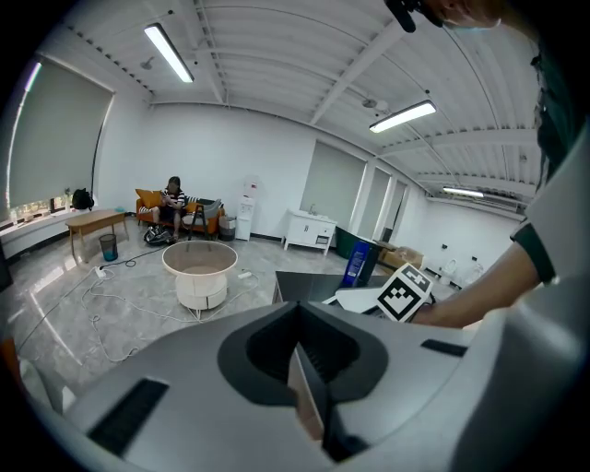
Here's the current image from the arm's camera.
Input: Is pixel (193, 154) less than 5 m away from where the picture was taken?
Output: yes
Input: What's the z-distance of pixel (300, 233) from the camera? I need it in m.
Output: ~2.725 m
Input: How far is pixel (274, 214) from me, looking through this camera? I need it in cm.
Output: ~294.9 cm
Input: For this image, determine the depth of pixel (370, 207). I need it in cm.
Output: ~355.5 cm
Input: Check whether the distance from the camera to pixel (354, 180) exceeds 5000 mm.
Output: no
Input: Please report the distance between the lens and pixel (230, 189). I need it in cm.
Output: ~260.1 cm
